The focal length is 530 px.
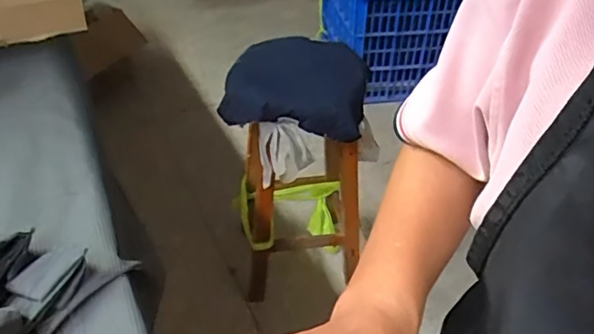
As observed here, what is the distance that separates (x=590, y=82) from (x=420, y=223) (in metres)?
0.14

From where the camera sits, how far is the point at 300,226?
1.53 meters

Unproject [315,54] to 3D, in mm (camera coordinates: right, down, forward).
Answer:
(41, -243, 1147)

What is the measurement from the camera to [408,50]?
78.48 inches

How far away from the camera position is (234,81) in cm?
109.2

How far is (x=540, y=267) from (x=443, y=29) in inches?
73.18

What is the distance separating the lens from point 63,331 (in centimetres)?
41.7

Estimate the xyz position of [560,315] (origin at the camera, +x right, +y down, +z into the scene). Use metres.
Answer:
(0.109, 0.061, 0.219)

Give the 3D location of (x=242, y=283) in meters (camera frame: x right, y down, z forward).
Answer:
(-0.151, 0.326, 1.506)

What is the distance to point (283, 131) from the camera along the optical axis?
1.08m

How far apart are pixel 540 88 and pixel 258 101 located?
2.753ft

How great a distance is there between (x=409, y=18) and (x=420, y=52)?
15.5 cm

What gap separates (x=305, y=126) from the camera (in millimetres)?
1021

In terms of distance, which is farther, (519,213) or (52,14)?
(52,14)

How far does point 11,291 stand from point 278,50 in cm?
82.7

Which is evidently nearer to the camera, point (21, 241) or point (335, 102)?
point (21, 241)

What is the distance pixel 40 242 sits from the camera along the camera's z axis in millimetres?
491

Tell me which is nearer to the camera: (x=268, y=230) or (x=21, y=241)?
(x=21, y=241)

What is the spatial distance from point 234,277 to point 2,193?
3.278ft

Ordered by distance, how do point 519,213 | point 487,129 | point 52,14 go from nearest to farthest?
point 519,213 < point 487,129 < point 52,14

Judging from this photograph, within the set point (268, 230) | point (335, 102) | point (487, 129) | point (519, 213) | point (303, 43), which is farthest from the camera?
point (268, 230)

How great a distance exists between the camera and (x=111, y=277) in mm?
457

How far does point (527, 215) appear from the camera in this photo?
22.5 centimetres
